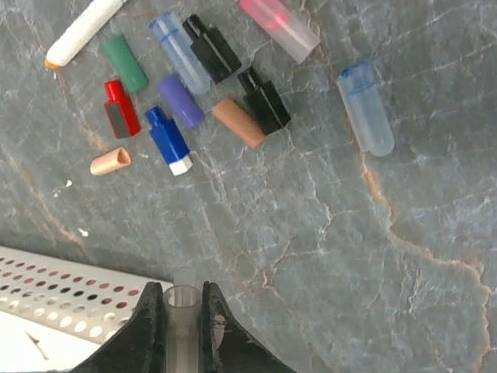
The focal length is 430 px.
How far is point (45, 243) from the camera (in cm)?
40.6
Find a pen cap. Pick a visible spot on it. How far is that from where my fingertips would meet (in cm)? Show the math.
Where the fingertips would meet: at (186, 290), depth ≈ 14.9 cm
Pen cap: at (115, 47), depth ≈ 23.8 cm
Forward = object depth - fingertip depth = 23.8 - 14.9 = 8.9 cm
Right of the fingertips ≈ -4.0 cm
Down from the fingertips ≈ -12.3 cm
Total distance = sqrt(forward^2 + right^2 + down^2) = sqrt(8.9^2 + (-4.0)^2 + (-12.3)^2) = 15.7 cm
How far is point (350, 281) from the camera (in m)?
0.26
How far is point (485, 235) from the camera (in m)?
0.21
